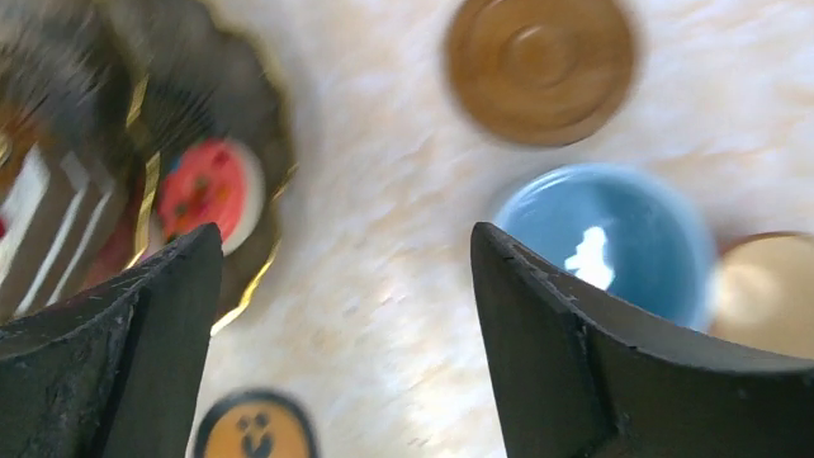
### The round brown wooden coaster at (540, 45) is how far from the camera (centimeters)?
About 32.2 centimeters.

### left or right for the round brown wooden coaster at (540, 45)
The round brown wooden coaster at (540, 45)? right.

### Quick check: fingertips to the smiley-face coaster at (254, 426), along the approach axis, how far (centimeters)?
That'd be 1.0 centimeters.

### does the gripper need to shift left to line up with the smiley-face coaster at (254, 426)
yes

### I need to line up with the light blue mug. How far sideways (centimeters)?
12.0 centimeters to the right or so.

